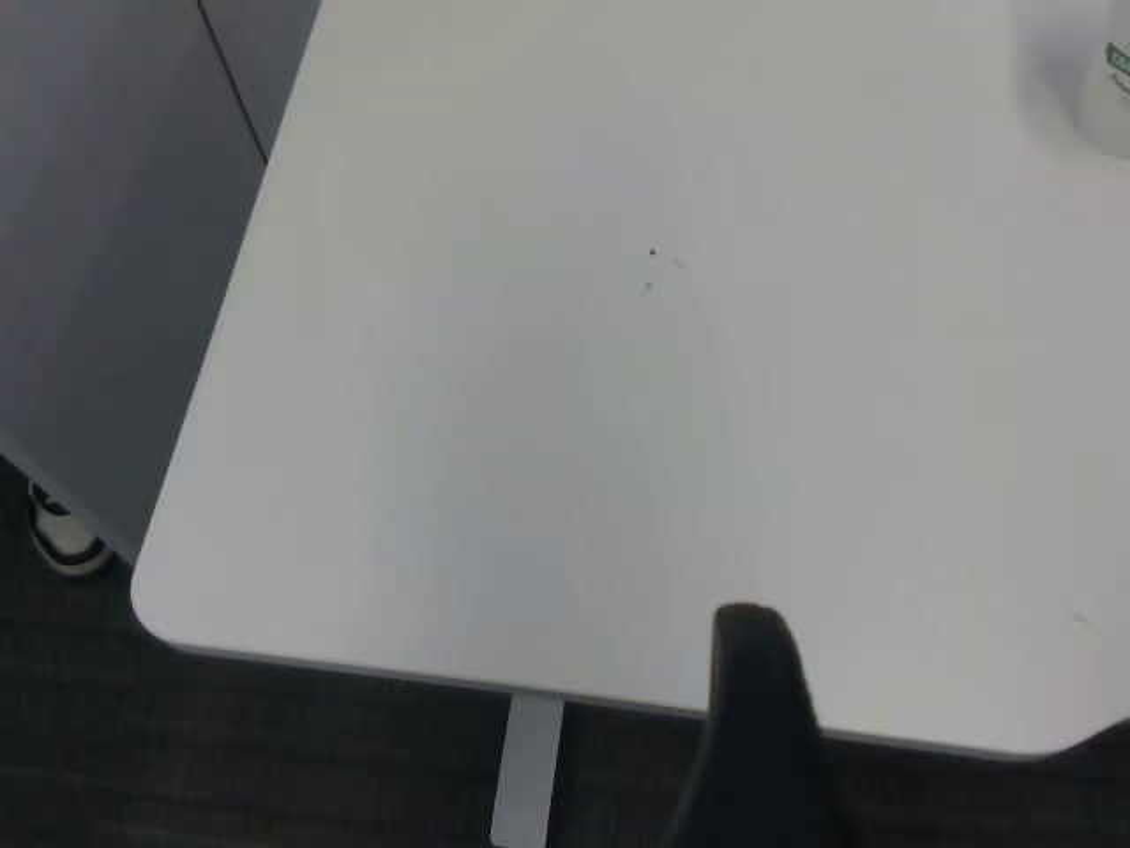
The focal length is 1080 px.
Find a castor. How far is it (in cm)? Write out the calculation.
Position in the image: (62, 536)
Endpoints: (28, 511), (96, 571)
Apparent size = sqrt((96 - 28)^2 + (571 - 511)^2) = 91 px
Actual size: about 12.2 cm
Distance = focal length * actual size / apparent size = 1080 * 12.2 / 91 = 144.8 cm
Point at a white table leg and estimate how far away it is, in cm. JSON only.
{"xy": [525, 767], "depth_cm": 127.5}
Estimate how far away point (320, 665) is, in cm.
47.7
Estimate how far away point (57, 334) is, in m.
0.956
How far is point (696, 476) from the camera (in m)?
0.509
